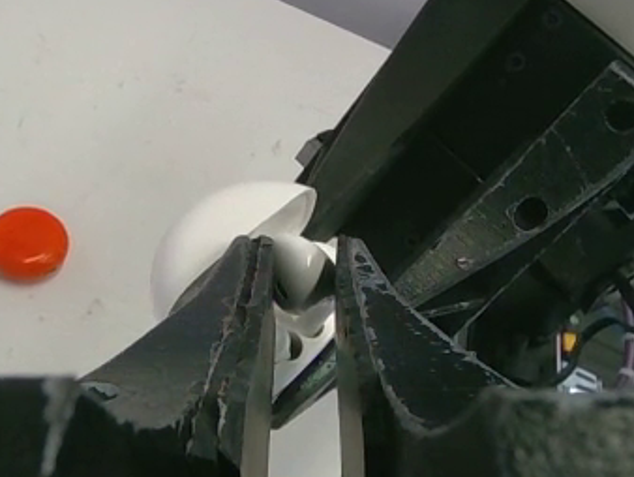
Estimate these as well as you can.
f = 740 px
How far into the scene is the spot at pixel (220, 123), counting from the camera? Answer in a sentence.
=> It's 0.591 m away.
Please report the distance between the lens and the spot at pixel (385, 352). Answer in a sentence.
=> Its depth is about 0.089 m.
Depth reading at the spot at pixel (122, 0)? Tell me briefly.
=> Roughly 0.637 m.
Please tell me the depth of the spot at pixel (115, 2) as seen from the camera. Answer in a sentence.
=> The depth is 0.631 m.
